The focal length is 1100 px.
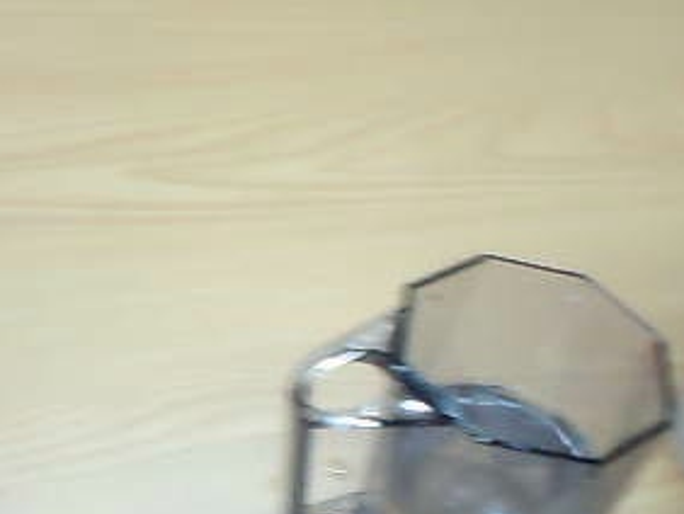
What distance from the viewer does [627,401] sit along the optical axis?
0.318 metres

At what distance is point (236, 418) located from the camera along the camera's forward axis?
0.407 metres

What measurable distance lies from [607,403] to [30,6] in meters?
0.418

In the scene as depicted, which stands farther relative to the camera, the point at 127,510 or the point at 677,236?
the point at 677,236

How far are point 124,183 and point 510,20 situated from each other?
0.998 feet

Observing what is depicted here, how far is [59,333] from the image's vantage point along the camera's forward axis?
0.427 meters

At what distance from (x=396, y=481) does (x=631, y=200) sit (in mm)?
303

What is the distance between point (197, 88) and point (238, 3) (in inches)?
3.91

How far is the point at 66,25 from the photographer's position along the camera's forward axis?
0.605m

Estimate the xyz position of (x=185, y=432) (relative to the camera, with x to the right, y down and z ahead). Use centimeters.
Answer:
(-5.7, 6.4, 39.8)

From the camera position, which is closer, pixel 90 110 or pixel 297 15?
pixel 90 110

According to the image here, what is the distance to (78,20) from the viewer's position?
609 mm

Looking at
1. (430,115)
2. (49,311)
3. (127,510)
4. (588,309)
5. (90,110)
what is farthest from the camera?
(430,115)

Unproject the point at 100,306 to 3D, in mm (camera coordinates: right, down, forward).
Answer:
(-96, 20, 442)

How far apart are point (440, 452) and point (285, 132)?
30.0 centimetres

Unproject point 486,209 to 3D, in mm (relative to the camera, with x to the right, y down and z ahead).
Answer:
(70, -23, 539)

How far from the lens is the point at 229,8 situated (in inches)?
25.60

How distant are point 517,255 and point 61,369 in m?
0.217

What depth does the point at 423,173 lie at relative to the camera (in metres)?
0.554

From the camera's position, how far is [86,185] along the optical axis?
50.2 cm

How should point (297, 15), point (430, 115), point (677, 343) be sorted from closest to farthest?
point (677, 343)
point (430, 115)
point (297, 15)

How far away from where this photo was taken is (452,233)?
0.520m

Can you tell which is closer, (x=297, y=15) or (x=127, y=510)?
(x=127, y=510)
